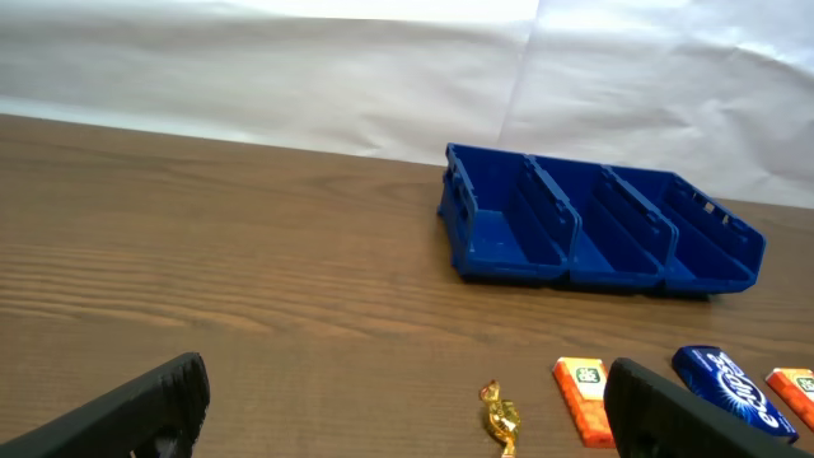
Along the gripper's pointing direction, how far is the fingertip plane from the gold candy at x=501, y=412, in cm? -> 12.1 centimeters.
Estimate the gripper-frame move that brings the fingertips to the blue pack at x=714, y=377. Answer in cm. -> Right 23.2 centimeters, down 16.1 centimeters and forward 16.1 centimeters.
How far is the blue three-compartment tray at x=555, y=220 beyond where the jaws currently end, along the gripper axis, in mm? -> 296 millimeters.
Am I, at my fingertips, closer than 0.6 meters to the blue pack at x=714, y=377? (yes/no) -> Yes.
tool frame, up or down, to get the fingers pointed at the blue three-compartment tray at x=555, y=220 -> Down.
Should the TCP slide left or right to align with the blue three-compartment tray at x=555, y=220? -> Right.
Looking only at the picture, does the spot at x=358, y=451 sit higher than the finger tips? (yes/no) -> No.
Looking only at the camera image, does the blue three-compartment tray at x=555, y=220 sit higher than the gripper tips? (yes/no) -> Yes.
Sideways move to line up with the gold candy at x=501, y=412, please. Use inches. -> Right 2.5 inches.
